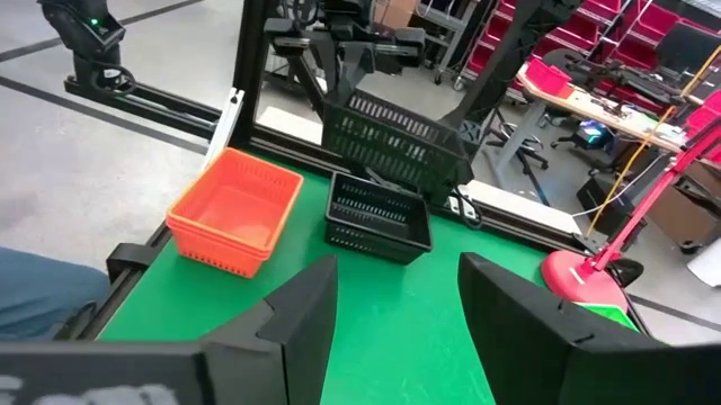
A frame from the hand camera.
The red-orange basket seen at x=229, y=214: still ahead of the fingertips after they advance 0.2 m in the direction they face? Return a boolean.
true
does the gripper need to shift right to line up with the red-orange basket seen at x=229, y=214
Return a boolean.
false
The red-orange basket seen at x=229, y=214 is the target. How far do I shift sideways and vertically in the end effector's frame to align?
left by 0.184 m, down by 0.122 m
